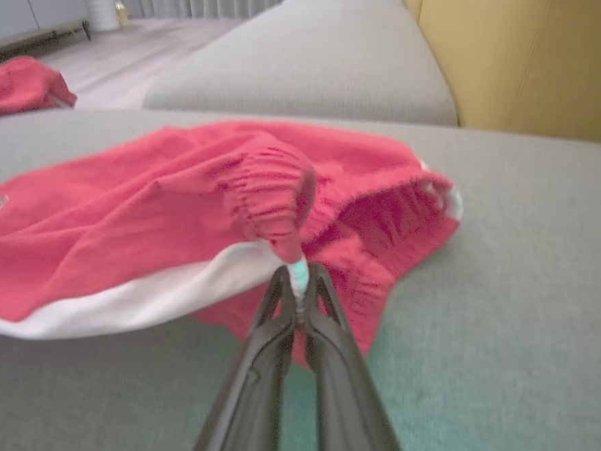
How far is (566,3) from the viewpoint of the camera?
14.83 inches

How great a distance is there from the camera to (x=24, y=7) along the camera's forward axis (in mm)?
2118

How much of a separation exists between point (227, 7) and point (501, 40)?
3622 millimetres

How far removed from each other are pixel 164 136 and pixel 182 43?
2.730m

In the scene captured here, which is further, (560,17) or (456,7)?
(456,7)

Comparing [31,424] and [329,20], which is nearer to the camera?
[31,424]

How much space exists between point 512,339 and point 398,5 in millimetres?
1493

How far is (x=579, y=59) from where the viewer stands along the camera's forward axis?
15.63 inches

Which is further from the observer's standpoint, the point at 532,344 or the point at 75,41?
the point at 75,41

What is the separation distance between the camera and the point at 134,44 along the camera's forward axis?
2507mm

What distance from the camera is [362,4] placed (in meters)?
1.210

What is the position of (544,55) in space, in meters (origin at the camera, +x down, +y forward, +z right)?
(-0.206, 0.412, 0.295)

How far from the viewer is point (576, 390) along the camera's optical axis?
0.440ft

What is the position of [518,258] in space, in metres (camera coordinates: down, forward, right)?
(0.019, 0.190, 0.125)

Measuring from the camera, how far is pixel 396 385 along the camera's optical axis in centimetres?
13.6

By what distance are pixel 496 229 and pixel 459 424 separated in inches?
5.05

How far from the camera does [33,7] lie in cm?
217.7
